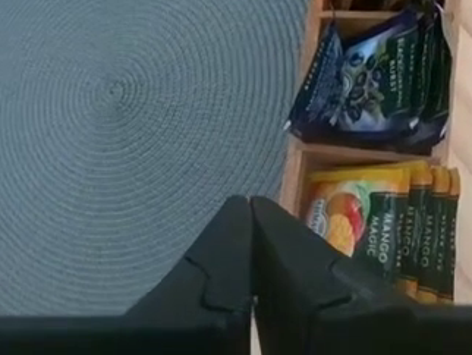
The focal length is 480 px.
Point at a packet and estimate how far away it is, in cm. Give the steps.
Position in the image: (359, 197)
Opposite edges: (309, 213), (397, 225)
Apparent size = sqrt((397 - 309)^2 + (225 - 213)^2) = 89 px
Real size: about 4.6 cm
Depth = focal length * real size / apparent size = 480 * 4.6 / 89 = 24.8 cm
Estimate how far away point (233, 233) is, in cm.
8.3
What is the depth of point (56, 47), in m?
0.387
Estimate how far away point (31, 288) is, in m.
0.342
